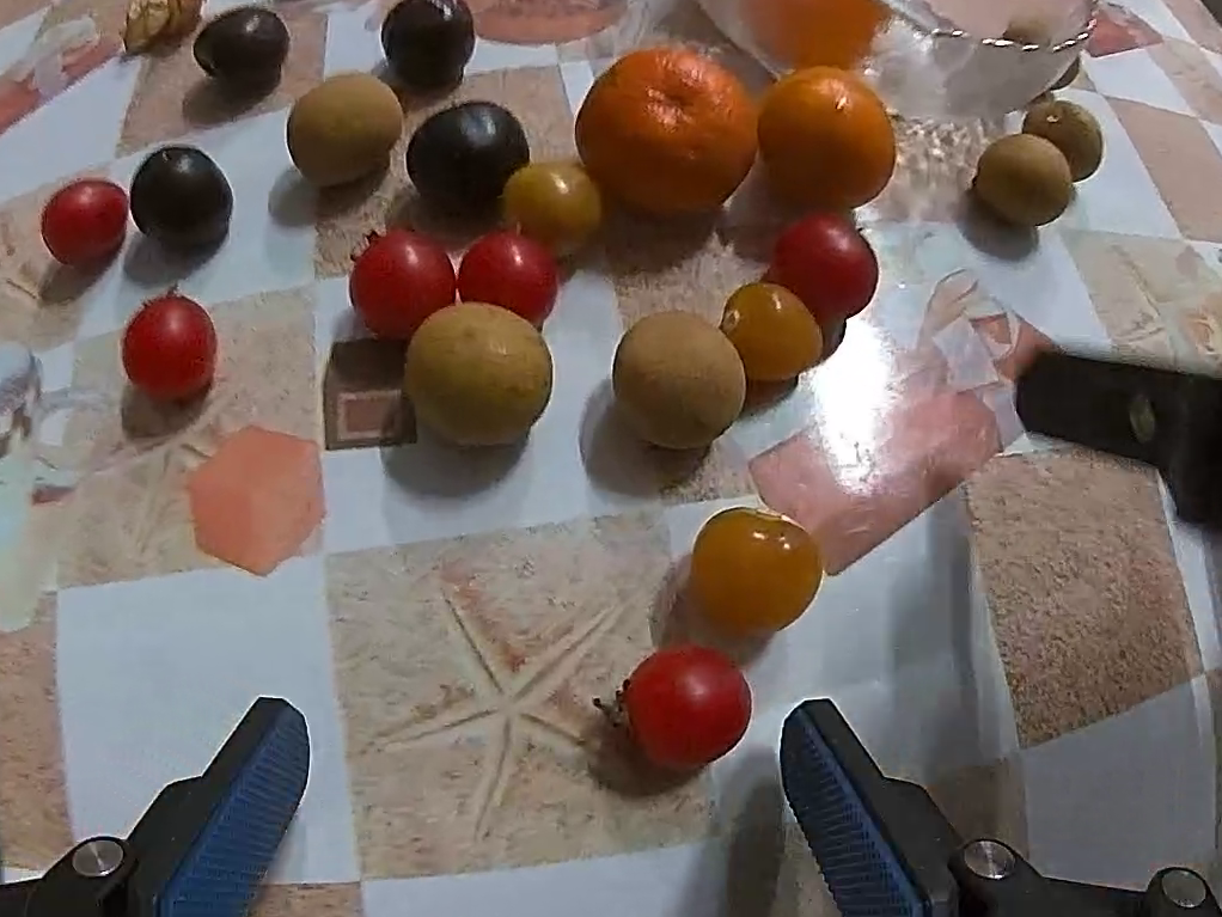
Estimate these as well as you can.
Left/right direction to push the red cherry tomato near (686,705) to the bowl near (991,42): right.
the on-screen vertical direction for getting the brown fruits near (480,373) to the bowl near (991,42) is up
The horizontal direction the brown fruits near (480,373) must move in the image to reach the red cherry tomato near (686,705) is right.
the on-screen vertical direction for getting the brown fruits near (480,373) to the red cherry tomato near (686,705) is down
